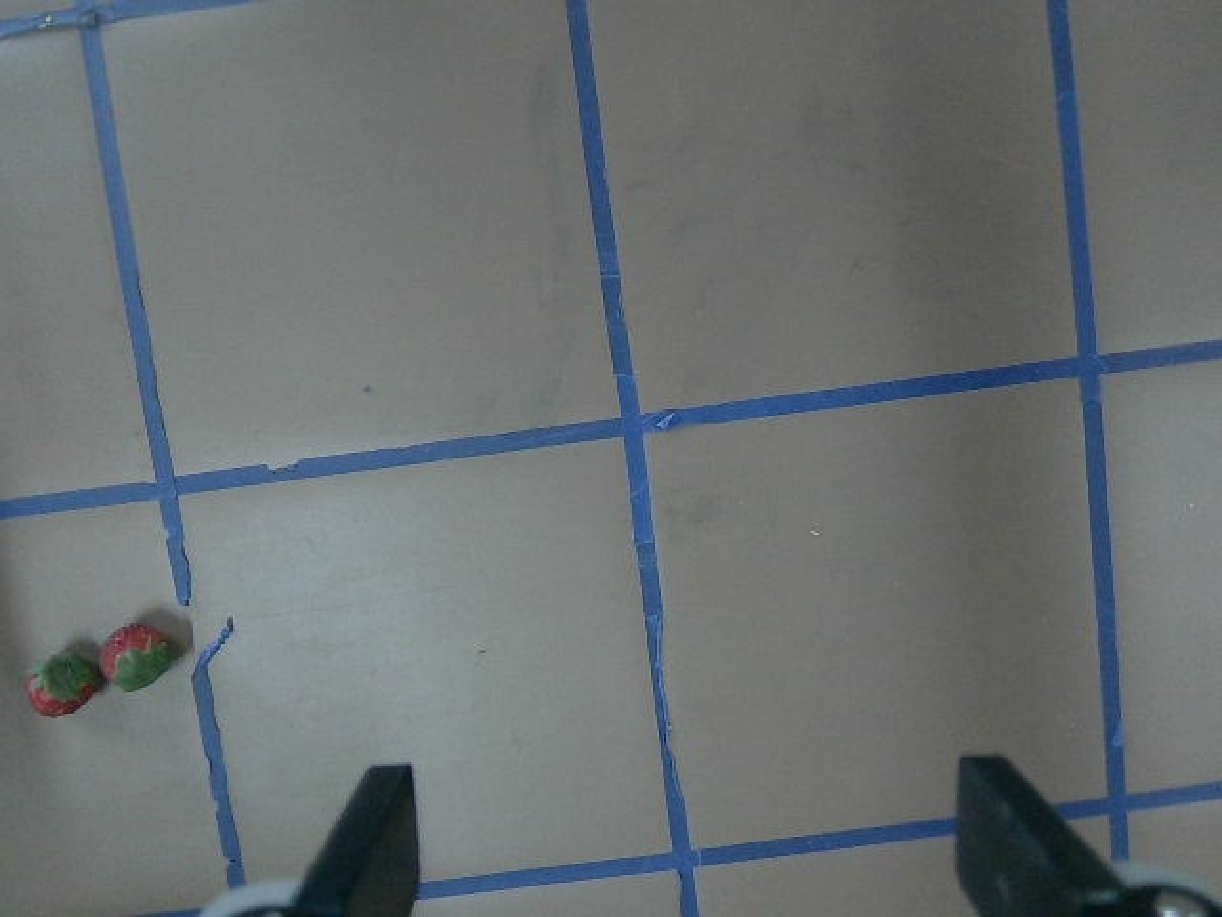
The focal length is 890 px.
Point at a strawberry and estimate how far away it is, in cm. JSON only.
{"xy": [65, 679], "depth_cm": 44.4}
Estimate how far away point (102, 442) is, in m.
0.455
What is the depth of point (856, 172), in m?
0.440
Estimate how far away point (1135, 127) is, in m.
0.437
